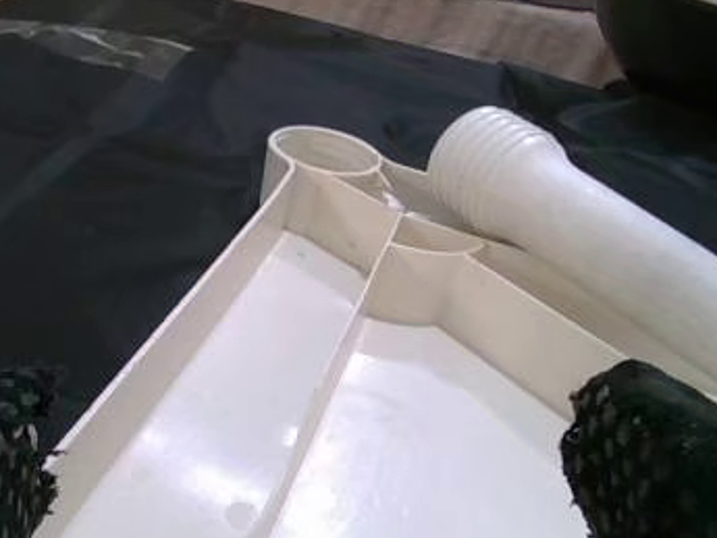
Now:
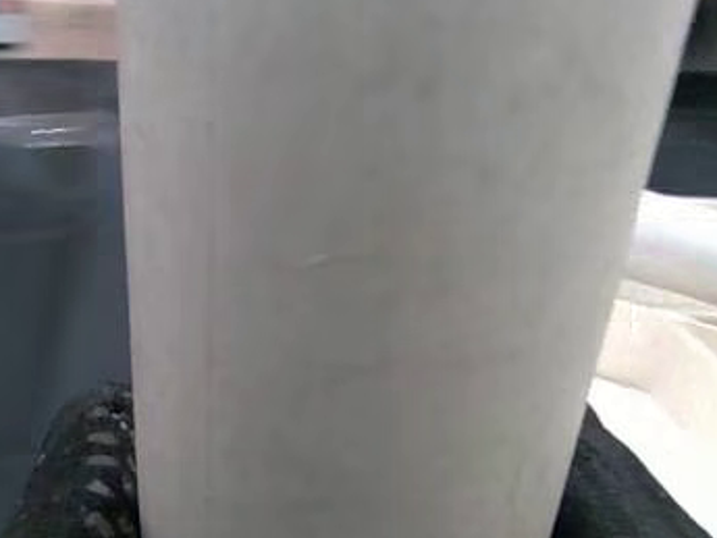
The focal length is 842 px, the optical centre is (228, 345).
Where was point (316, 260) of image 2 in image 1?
out of view
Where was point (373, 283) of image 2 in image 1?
out of view
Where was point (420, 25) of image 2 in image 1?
out of view
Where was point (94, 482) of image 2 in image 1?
on the gripper
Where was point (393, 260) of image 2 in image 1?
out of view
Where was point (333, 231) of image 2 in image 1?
out of view
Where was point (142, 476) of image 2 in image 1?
on the gripper
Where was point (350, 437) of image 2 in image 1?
out of view
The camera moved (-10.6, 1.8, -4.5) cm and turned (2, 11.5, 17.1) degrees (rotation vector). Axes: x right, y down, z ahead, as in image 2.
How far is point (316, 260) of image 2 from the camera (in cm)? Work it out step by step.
Match in image 1: out of view, so can't triangulate
Depth ~ 5.1 cm
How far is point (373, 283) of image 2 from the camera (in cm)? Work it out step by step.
Match in image 1: out of view, so can't triangulate
Depth ~ 5.1 cm
